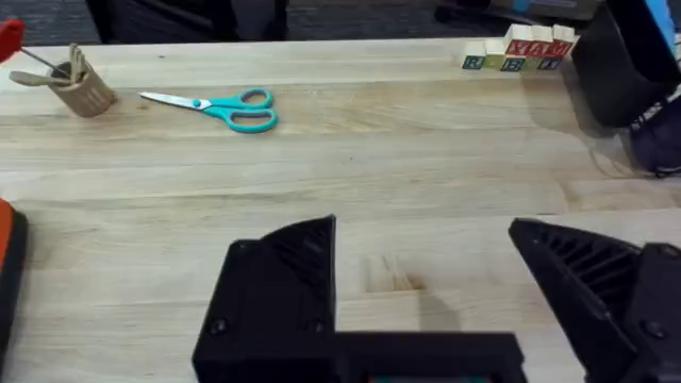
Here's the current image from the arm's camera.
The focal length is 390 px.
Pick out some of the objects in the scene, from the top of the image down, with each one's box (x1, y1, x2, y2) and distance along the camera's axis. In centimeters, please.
- black plastic bin: [572, 0, 681, 128]; 47.6 cm
- wooden letter block: [503, 24, 533, 55]; 56.5 cm
- wooden letter block: [546, 24, 576, 57]; 56.5 cm
- wooden letter block: [527, 26, 553, 57]; 56.5 cm
- wooden letter block: [483, 39, 505, 70]; 59.5 cm
- wooden letter block: [462, 41, 486, 70]; 59.0 cm
- wooden utensil: [69, 44, 87, 84]; 50.6 cm
- wooden letter block: [500, 55, 526, 71]; 60.2 cm
- wooden letter block: [521, 56, 544, 71]; 60.3 cm
- wooden letter block: [537, 57, 563, 70]; 60.4 cm
- wooden cup: [48, 62, 116, 118]; 53.4 cm
- wooden utensil: [10, 71, 70, 86]; 48.2 cm
- teal scissors: [139, 87, 278, 133]; 56.0 cm
- dark blue object: [631, 98, 681, 178]; 51.2 cm

